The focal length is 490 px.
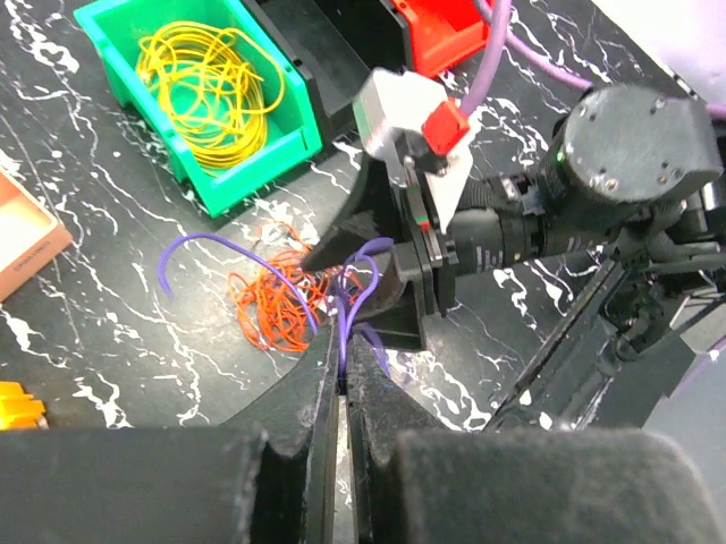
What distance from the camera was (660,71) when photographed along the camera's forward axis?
0.627 m

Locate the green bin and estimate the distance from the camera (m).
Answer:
(256, 169), 0.418 m

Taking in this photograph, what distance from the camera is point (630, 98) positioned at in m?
0.227

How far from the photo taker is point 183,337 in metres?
0.408

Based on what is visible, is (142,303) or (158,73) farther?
(158,73)

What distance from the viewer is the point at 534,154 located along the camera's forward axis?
1.791ft

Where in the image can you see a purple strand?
(217, 243)

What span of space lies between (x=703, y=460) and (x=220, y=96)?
23.92 inches

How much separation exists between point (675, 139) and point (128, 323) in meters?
0.393

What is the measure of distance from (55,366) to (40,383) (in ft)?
0.053

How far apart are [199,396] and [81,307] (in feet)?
0.397

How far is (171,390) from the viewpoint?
396 mm

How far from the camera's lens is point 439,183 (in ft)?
0.836

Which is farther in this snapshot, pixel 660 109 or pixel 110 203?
pixel 110 203

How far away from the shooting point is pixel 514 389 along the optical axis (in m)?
0.476

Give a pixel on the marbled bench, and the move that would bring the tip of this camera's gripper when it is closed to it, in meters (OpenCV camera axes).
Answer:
(91,340), offset (-0.214, 0.037, 0.241)

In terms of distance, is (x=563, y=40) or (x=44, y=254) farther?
(x=563, y=40)

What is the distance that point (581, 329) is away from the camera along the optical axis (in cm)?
51.1

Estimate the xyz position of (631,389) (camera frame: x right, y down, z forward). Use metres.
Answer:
(0.275, 0.120, 0.506)

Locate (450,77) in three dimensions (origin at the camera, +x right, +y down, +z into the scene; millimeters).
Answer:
(96, -214, 542)
